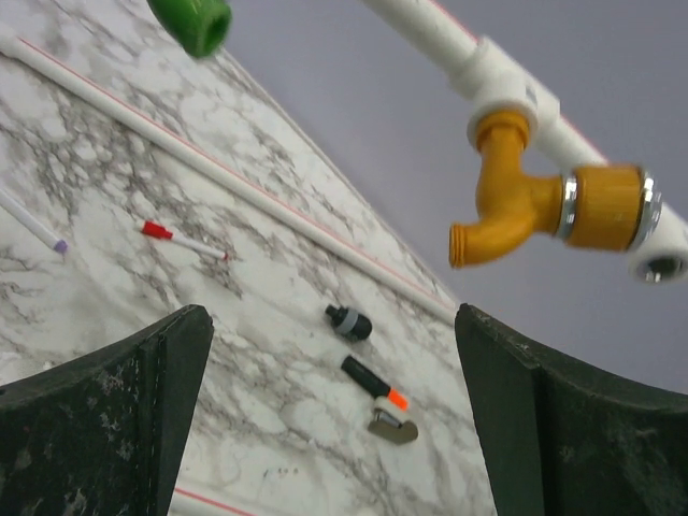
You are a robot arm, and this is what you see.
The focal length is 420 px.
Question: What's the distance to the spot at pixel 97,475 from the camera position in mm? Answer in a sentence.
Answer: From the viewpoint of this photo, the spot at pixel 97,475 is 83 mm away.

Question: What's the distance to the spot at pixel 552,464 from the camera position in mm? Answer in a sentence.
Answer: From the viewpoint of this photo, the spot at pixel 552,464 is 79 mm away.

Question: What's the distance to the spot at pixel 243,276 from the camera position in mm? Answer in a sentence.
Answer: From the viewpoint of this photo, the spot at pixel 243,276 is 541 mm away.

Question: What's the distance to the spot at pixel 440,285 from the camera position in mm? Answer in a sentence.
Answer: From the viewpoint of this photo, the spot at pixel 440,285 is 774 mm away.

